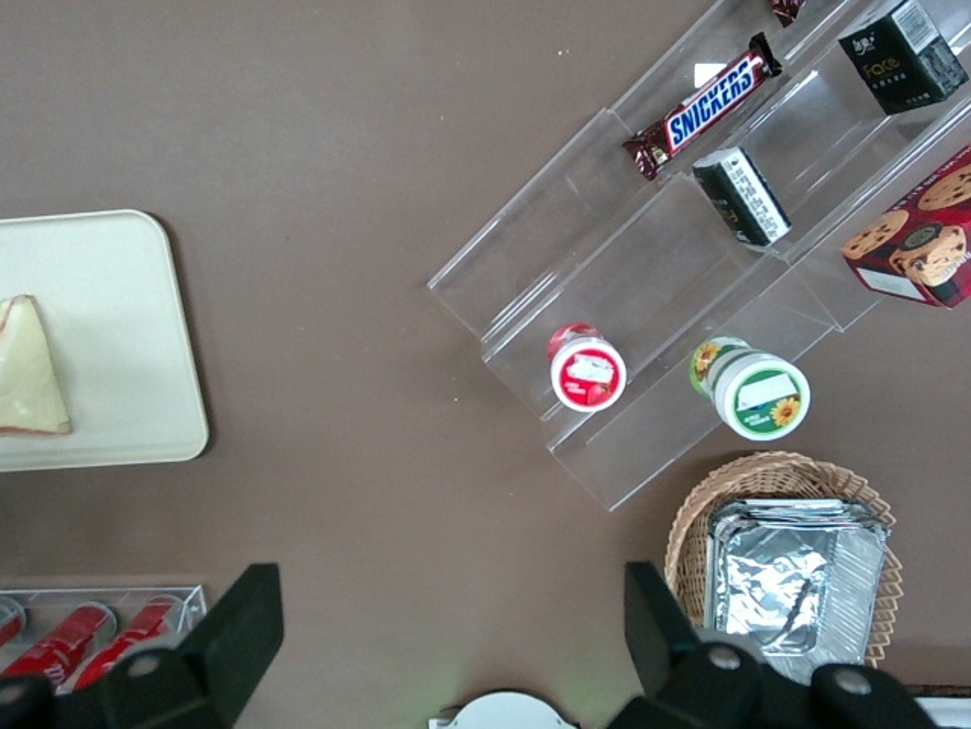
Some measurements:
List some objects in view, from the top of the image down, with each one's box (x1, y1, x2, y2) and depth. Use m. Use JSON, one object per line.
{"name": "clear plastic tiered tray", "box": [429, 0, 971, 509], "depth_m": 0.585}
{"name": "clear plastic bin", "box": [429, 0, 866, 339], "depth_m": 0.563}
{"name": "chocolate bar", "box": [624, 33, 781, 179], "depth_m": 0.484}
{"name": "clear plastic bin", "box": [543, 102, 971, 509], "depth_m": 0.592}
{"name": "chocolate bar", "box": [693, 147, 790, 246], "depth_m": 0.414}
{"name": "white red cup", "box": [548, 322, 627, 413], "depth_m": 0.396}
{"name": "wicker basket", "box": [665, 453, 903, 667], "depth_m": 0.621}

